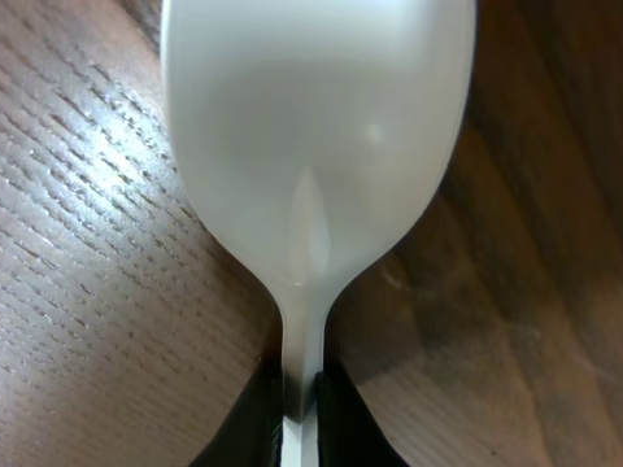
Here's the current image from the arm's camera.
**Can you tell me whether the point at (88,130) or the point at (118,406) is closer to the camera?**
point at (88,130)

**Can you tell me whether the point at (240,155) or the point at (384,318) is closer to the camera?**
point at (240,155)

**Checking: how far is the point at (240,155) from the point at (249,301) in cm? Digits only.**
3.1

**Tell me the distance from the viewpoint to the point at (326,253). (Unit: cm) Digits only.**
7.6

**How far off is the point at (313,296) from whoever took this picture in cm? Digits only.**
8.2

**Tell me the distance from the viewpoint to the point at (249,301). (Unit: cm) Digits only.**
8.3

